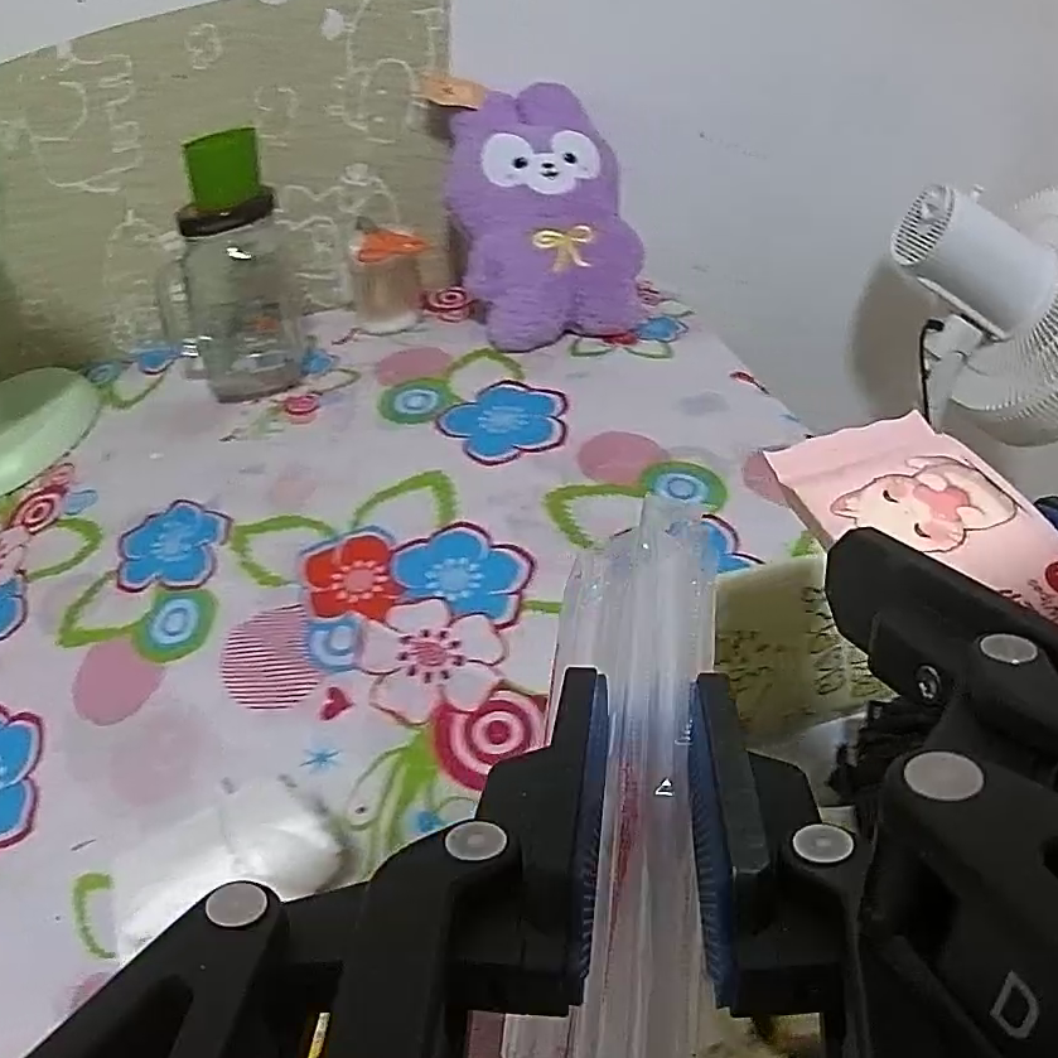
If this photo were mirrored by mistake, on which side of the white fan at (1053, 284) would the purple plush at (535, 188) appear, right or left?
Answer: Right
Splitting the picture with one vertical line so the purple plush at (535, 188) and the white fan at (1053, 284) land on different sides, which side gets the purple plush at (535, 188): left or right?
Answer: Left
